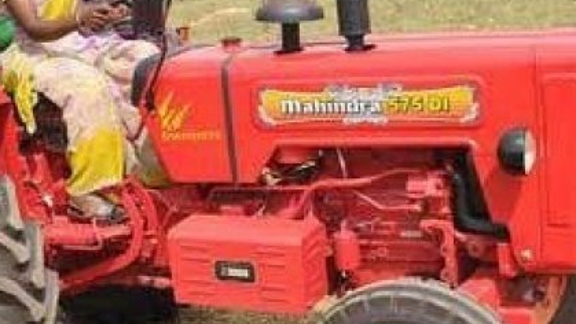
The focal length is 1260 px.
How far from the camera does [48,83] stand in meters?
4.45

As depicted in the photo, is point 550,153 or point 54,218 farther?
point 54,218

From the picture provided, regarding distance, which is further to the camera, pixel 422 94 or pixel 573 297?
pixel 573 297

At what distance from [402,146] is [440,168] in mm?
158

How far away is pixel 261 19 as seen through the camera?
4.13 metres

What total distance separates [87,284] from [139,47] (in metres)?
0.93

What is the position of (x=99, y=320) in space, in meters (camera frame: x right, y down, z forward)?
(-0.84, 0.70, 5.63)

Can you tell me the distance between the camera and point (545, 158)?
12.9ft

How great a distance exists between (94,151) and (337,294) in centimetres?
99

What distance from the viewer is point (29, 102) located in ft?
14.7

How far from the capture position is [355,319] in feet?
12.7

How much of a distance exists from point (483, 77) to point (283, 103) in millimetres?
681

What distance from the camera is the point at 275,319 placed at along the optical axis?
5.54m

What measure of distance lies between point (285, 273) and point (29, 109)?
112cm

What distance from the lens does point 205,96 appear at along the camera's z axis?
435 centimetres

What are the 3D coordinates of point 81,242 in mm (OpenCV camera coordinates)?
(-749, 292, 4592)

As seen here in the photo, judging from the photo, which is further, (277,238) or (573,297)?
(573,297)

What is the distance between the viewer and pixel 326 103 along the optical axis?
4.12 metres

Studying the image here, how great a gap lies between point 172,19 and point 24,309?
13.8m

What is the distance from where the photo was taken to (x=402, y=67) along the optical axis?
4021mm

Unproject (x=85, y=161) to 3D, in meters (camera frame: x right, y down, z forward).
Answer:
(-0.71, 0.00, 4.44)
